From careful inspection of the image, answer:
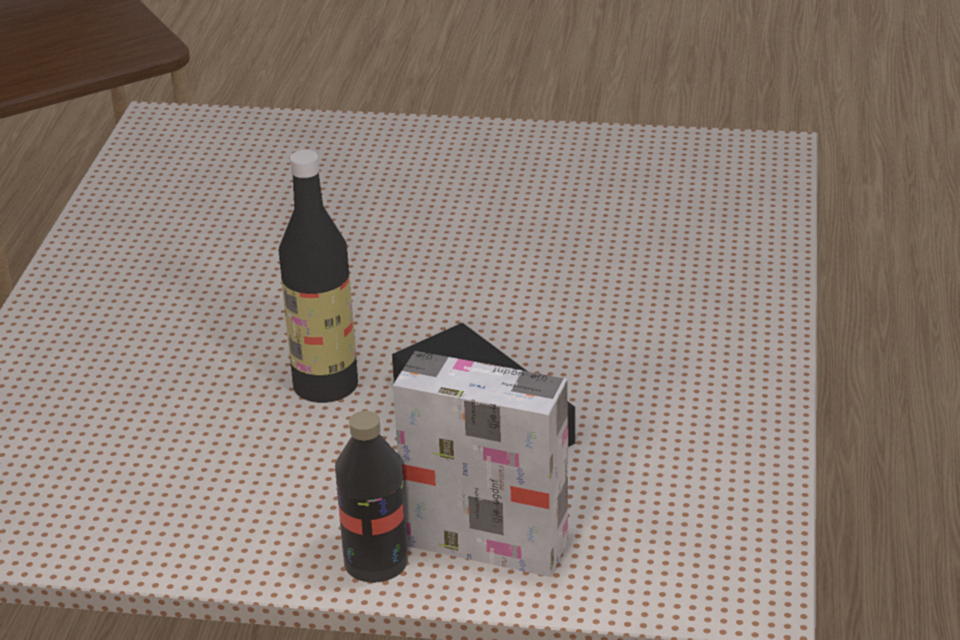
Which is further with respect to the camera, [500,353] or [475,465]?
[500,353]

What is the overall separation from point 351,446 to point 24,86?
1643 millimetres

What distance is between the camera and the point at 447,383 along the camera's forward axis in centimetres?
182.1

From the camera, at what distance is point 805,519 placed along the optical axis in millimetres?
1956

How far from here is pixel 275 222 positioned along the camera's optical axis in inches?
97.32

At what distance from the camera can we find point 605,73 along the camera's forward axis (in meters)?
4.204

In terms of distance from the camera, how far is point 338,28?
4.432 meters

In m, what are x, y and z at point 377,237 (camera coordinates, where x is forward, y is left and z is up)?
(2.434, 0.133, 0.107)

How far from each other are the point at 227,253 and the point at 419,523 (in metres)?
0.635

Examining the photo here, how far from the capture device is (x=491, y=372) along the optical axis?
1834 mm

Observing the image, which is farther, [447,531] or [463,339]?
[463,339]

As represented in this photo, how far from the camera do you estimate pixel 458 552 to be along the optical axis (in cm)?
191.9

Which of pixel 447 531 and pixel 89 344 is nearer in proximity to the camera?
pixel 447 531

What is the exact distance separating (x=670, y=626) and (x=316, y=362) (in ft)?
1.731

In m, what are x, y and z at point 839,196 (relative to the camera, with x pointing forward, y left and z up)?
(3.740, -0.716, 0.246)

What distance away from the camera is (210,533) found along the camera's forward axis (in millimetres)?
1965

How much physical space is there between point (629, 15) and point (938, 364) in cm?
148.7
